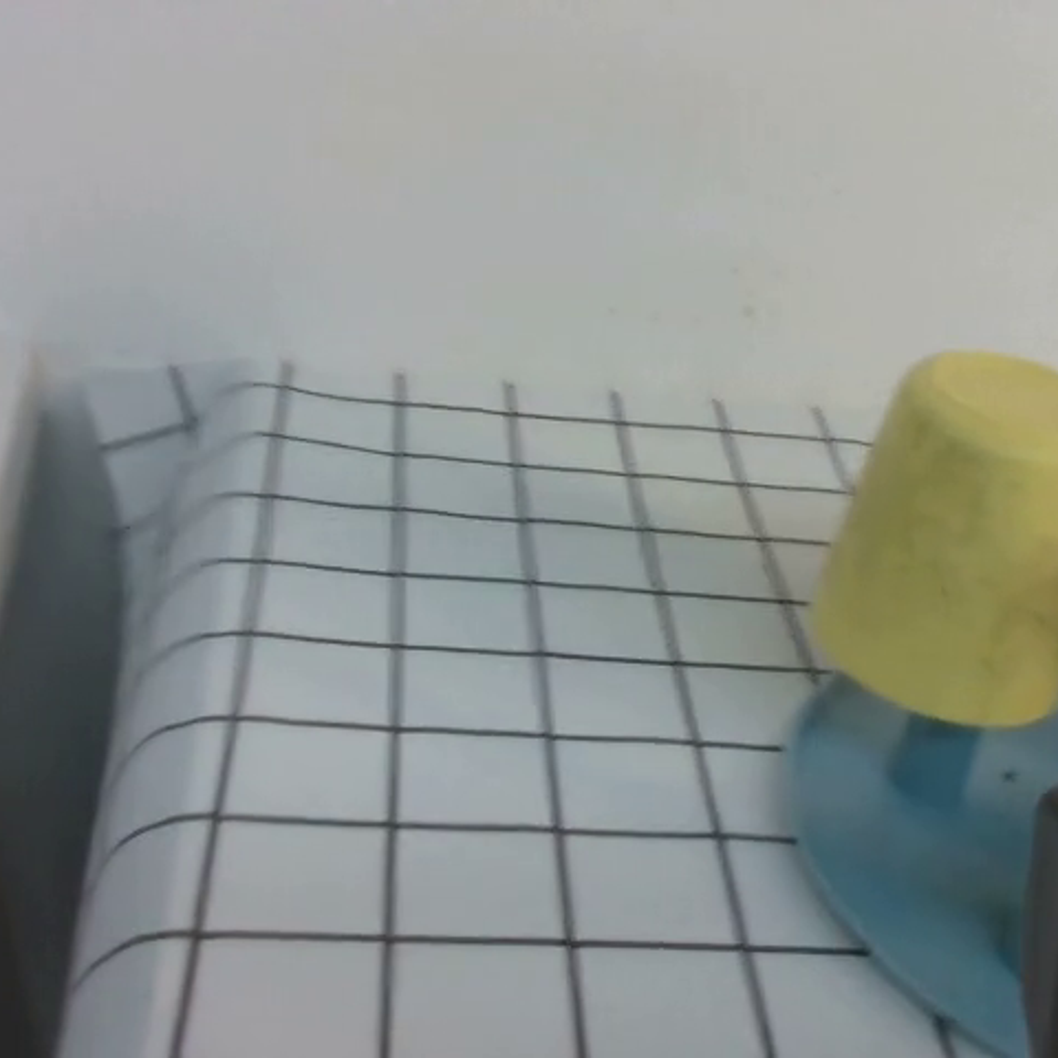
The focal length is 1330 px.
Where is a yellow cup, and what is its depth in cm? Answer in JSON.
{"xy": [964, 556], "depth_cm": 35.8}
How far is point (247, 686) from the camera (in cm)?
43.1
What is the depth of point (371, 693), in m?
0.438
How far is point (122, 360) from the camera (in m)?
0.598
